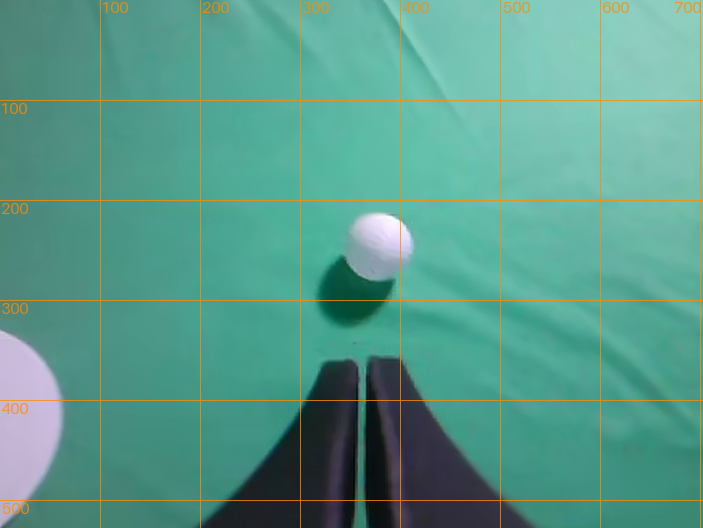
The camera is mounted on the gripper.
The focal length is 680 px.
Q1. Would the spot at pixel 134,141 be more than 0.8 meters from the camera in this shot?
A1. No

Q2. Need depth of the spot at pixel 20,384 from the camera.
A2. 0.357 meters

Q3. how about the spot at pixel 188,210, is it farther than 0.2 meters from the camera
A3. Yes

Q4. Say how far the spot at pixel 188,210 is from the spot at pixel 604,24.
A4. 0.399 meters

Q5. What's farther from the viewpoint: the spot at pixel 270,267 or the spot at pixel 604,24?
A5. The spot at pixel 604,24

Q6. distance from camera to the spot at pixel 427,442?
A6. 0.090 meters

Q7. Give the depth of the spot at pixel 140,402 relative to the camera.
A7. 0.362 meters

